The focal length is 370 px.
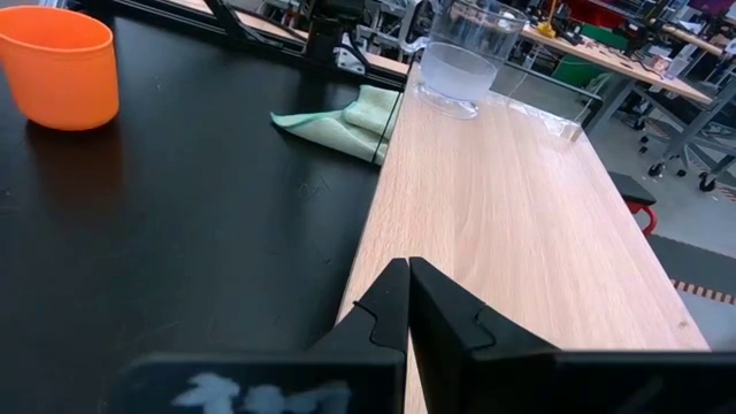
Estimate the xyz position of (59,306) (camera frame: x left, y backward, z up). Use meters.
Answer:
(0.214, -0.252, -0.067)

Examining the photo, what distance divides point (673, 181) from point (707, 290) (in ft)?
4.784

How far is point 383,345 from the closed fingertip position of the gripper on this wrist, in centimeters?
5.2

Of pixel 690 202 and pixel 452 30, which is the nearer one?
pixel 452 30

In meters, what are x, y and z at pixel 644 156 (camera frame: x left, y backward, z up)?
(-2.438, -3.278, 0.464)

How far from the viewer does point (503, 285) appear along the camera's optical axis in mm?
188

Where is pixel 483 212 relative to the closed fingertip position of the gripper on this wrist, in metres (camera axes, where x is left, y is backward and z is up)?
(-0.059, -0.121, 0.017)

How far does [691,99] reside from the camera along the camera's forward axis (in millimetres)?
2304

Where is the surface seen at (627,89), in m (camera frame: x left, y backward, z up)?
(-1.759, -2.524, 0.823)

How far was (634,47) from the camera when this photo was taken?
2566 millimetres

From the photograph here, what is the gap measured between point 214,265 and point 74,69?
217mm

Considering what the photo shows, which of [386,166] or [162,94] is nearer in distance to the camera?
[386,166]

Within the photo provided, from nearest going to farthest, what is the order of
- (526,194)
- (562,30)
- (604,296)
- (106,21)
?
1. (604,296)
2. (526,194)
3. (106,21)
4. (562,30)

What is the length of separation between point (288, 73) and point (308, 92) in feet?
0.216

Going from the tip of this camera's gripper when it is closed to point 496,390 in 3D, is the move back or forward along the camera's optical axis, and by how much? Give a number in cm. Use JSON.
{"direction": "back", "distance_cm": 6.2}

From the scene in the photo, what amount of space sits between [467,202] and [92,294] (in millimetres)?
271

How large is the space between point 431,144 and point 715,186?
4.253m

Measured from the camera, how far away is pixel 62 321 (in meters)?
0.246

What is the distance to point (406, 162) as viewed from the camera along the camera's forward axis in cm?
24.6

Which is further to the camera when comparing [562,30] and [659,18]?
[659,18]

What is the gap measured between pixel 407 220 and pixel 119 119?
1.235ft

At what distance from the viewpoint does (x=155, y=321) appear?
0.868 feet

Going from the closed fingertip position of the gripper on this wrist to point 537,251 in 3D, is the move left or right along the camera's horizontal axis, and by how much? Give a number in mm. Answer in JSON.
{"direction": "right", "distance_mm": 87}

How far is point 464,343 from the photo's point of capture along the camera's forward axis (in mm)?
60

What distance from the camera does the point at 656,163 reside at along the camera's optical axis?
3.088 meters

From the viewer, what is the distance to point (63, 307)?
0.827 feet

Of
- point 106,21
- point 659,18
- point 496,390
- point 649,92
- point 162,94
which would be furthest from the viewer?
point 649,92
